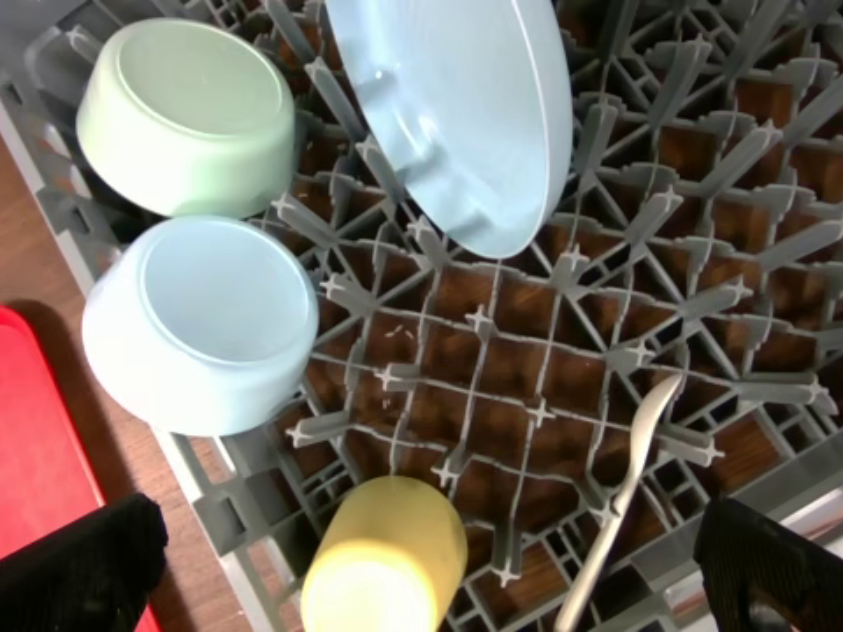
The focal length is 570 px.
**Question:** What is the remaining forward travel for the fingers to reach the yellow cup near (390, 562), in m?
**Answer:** 0.094 m.

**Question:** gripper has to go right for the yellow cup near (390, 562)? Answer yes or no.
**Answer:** no

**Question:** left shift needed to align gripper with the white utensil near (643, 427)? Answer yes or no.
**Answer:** no

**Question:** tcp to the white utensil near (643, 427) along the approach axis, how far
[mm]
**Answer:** 174 mm from the fingertips.

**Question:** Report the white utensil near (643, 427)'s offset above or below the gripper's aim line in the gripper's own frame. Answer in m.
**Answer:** You'd move 0.105 m down.

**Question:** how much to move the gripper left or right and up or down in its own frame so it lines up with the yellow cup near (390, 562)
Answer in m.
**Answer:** Go 0.015 m left and 0.114 m down.

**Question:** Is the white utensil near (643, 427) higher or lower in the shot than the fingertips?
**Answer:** The white utensil near (643, 427) is higher in the shot.

